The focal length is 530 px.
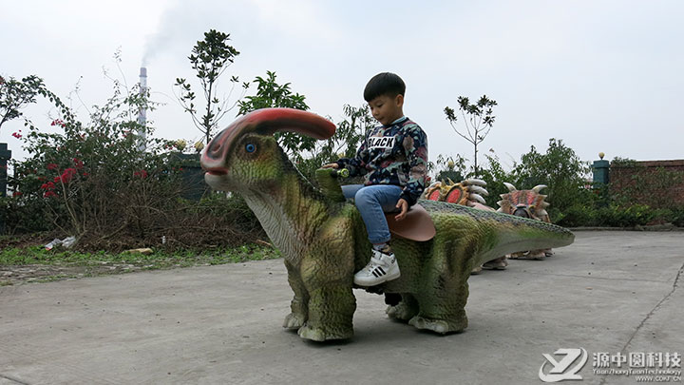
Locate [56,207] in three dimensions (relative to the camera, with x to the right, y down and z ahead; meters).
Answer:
(-5.23, 0.28, 9.70)

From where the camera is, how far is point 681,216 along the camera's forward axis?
14414 mm

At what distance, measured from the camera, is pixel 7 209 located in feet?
32.0

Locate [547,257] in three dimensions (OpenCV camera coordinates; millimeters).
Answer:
(3011, 946, 7758)

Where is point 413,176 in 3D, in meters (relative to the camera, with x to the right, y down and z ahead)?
(0.40, -0.09, 2.94)

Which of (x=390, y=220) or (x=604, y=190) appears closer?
(x=390, y=220)

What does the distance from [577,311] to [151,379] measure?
2914 mm

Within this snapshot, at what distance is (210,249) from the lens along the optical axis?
26.7ft

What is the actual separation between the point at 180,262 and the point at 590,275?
4878 mm

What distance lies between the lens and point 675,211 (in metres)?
14.7

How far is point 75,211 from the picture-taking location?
29.8ft

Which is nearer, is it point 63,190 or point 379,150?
point 379,150

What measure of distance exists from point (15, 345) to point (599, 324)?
3405 millimetres

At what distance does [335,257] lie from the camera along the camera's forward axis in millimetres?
2848

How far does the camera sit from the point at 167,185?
355 inches

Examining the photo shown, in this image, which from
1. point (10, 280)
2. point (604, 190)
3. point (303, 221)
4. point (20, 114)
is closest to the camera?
point (303, 221)

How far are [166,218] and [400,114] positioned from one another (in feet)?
20.0

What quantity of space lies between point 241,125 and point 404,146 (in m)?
0.90

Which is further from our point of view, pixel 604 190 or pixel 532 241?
pixel 604 190

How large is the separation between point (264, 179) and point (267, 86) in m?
8.05

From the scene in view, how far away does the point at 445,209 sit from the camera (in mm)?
3283

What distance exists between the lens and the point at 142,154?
31.8 feet

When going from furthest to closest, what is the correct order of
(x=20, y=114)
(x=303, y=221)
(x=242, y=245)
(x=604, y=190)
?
1. (x=604, y=190)
2. (x=20, y=114)
3. (x=242, y=245)
4. (x=303, y=221)
